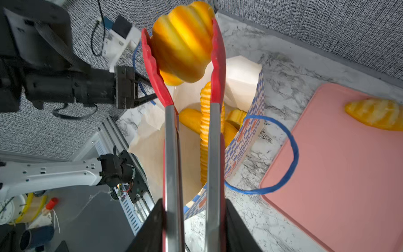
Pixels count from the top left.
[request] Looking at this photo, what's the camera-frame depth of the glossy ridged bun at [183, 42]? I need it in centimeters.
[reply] about 11.8 centimeters
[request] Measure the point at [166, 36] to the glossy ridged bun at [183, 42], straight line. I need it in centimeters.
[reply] about 1.4 centimeters
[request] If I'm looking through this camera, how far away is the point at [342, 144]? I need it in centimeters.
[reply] about 41.8 centimeters
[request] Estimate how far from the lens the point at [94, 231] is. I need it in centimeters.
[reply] about 55.1 centimeters
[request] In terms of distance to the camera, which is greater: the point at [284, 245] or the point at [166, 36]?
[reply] the point at [284, 245]
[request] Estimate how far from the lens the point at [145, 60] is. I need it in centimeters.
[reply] about 11.2 centimeters
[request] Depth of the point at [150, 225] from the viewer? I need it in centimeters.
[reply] about 7.0 centimeters
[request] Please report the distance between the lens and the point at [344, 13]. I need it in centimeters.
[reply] about 43.1 centimeters
